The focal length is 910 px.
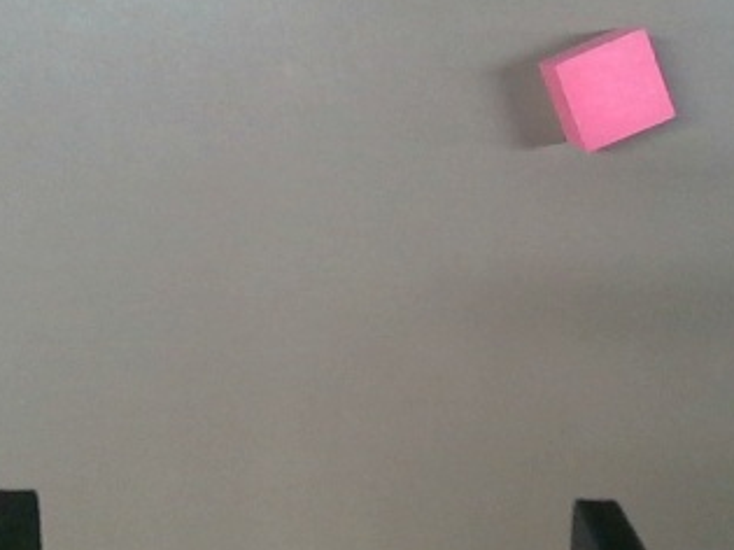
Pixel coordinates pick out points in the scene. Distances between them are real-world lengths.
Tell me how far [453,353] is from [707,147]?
0.228m

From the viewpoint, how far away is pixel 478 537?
696mm

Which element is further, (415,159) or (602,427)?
(602,427)

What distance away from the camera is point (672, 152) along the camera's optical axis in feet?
2.025

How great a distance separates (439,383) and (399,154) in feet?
0.556

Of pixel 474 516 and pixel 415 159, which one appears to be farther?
pixel 474 516

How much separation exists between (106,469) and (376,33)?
38.0 cm

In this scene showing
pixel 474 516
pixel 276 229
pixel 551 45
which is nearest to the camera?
pixel 551 45

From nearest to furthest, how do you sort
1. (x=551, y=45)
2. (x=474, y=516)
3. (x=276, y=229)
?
(x=551, y=45)
(x=276, y=229)
(x=474, y=516)

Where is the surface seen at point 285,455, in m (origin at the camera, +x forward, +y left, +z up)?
(0.683, 0.061, -0.133)

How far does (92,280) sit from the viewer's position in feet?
2.141

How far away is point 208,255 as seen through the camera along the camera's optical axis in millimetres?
645

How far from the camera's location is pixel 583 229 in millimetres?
633

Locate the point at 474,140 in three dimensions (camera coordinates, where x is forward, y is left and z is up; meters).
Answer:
(0.619, -0.074, 0.093)

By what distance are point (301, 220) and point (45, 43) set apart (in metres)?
0.215

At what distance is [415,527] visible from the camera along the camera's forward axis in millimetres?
696

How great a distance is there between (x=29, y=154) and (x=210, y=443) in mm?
248

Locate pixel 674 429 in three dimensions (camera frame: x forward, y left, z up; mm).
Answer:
(670, -225, -113)

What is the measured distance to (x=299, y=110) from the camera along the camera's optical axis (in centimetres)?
61.7

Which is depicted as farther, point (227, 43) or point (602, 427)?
point (602, 427)

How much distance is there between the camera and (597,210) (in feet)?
2.064

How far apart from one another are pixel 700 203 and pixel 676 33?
0.119 metres

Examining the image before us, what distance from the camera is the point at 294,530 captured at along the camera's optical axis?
699 millimetres
